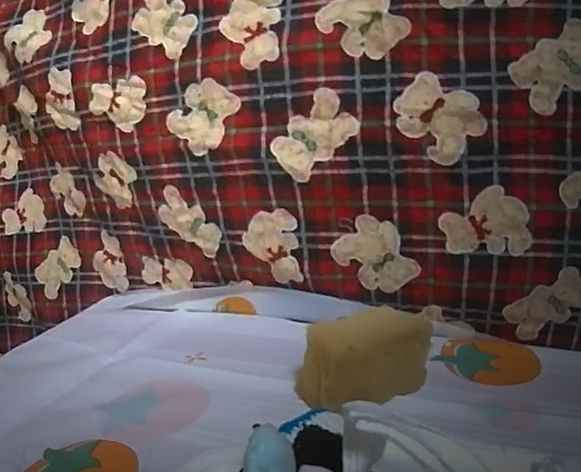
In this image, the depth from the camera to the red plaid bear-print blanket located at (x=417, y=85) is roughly 38 centimeters.
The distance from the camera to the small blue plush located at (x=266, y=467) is 20 centimeters.
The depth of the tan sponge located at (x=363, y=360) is 31 centimeters.
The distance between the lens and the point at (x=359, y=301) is 46 centimeters.
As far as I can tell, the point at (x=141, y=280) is 59 centimeters from the camera.
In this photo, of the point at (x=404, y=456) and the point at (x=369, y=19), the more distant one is the point at (x=369, y=19).
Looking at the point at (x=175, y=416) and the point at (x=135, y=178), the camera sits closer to the point at (x=175, y=416).
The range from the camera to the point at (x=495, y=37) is 35 centimeters.
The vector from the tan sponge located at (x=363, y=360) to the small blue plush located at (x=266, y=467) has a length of 13 centimeters.
